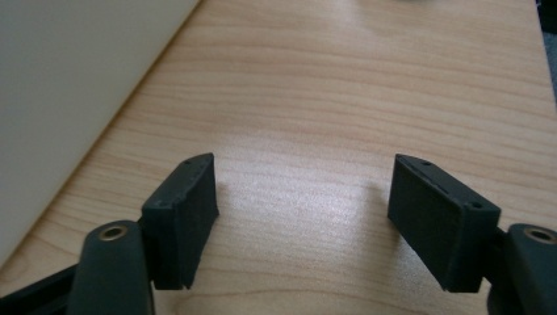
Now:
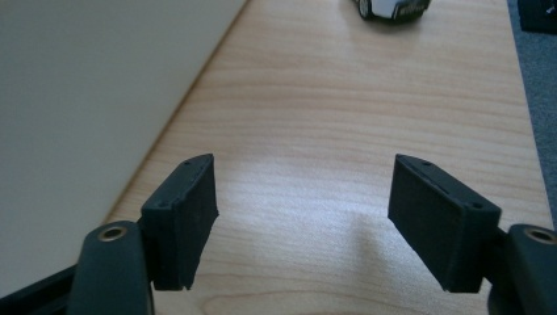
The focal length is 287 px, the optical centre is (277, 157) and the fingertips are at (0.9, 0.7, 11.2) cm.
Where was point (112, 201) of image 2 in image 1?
[66, 176]
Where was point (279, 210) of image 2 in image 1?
[271, 193]
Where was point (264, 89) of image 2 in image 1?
[257, 52]
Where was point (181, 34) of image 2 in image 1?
out of view
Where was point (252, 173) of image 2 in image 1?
[241, 149]
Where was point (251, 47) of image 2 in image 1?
[243, 3]
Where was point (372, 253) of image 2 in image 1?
[380, 247]
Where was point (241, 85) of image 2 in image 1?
[229, 45]
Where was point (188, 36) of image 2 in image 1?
out of view
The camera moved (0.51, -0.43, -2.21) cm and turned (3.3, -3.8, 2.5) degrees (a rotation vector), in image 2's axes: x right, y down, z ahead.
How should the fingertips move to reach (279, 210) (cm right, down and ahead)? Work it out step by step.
Match in image 1: (271, 193)
Lens distortion: small
Corrected for the turn = (271, 193) rotated by (-3.3, 3.8, -2.5) degrees = (292, 210)
Disparity in x = 292 - 279 = 13 px
Pixels from centre = 292 - 277 = 15 px
Depth = (focal length * move right - pixels from centre * move ahead) / disparity = (287 * 0.51 - 15 * (-2.21)) / 13 = (146.37 - (-33.15)) / 13 = 179.52 / 13 = 13.8 cm
Right of the camera = (x - centre x) * depth / focal length = (279 - 277) * 13.8 / 287 = 0.1 cm
Down from the camera = (y - centre y) * depth / focal length = (210 - 157) * 13.8 / 287 = 2.5 cm
From the fingertips = (right, down, depth) - fingertips = (0.1, 2.5, 13.8) - (0.9, 0.7, 11.2) = (-0.8, 1.8, 2.6) cm
Is that point where the fingertips would close? no
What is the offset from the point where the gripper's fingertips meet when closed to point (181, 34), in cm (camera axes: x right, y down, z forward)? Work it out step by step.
Match in image 1: out of view, so can't triangulate
Estimated depth: about 14.9 cm
Right of the camera = (x - centre x) * depth / focal length = (181 - 277) * 14.9 / 287 = -5.0 cm
Down from the camera = (y - centre y) * depth / focal length = (34 - 157) * 14.9 / 287 = -6.4 cm
From the fingertips = (right, down, depth) - fingertips = (-5.0, -6.4, 14.9) - (0.9, 0.7, 11.2) = (-5.9, -7.1, 3.7) cm
Is that point where the fingertips would close? no
